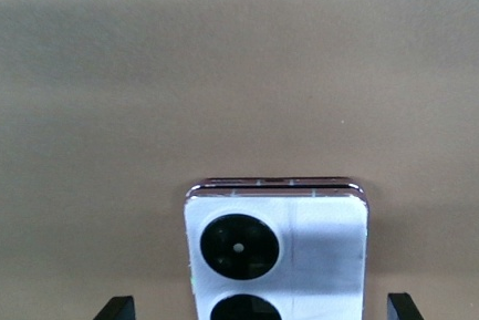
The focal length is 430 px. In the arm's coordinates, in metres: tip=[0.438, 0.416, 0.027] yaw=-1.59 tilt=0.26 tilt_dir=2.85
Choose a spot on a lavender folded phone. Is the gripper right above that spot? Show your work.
Lavender folded phone: pixel (274, 274)
Spot straight below the gripper: (266, 277)
Error right in the image ≈ 0.004 m
Error up in the image ≈ 0.001 m
Image right, in the arm's axes = (cos(yaw), sin(yaw)) = (cos(-1.59), sin(-1.59)) = (-0.019, -1.000)
Image up, in the arm's axes = (-sin(yaw), cos(yaw)) = (1.000, -0.019)
Move = error right × image right + error up × image up = 0.004 × (-0.019, -1.000) + 0.001 × (1.000, -0.019) = (0.001, -0.004) m
Target = tip + move = (0.438, 0.416) + (0.001, -0.004) = (0.439, 0.412) m
Distance to move = √(0.001² + (-0.004)²) = 0.004 m
Lined up (within 0.02 m)? 0.004 < 0.02, so yes
